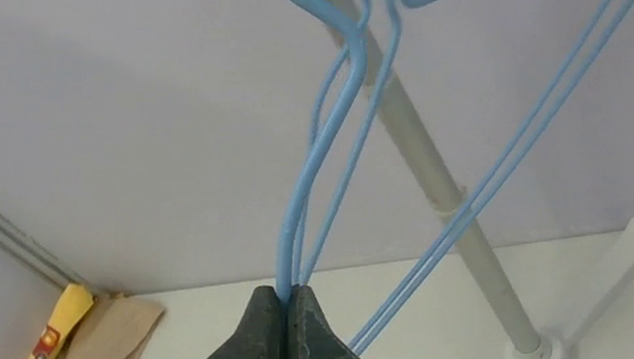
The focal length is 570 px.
closer: the spot at <275, 329> or the spot at <135, 163>: the spot at <275, 329>
camera-to-spot at <126, 338> distance: 86.1 cm
estimated depth of the spot at <242, 235>: 76.5 cm
distance camera to the spot at <188, 315>: 86.2 cm
camera depth of the spot at <69, 158>: 71.9 cm
d(the spot at <351, 261>, the spot at <188, 315>): 28.4 cm
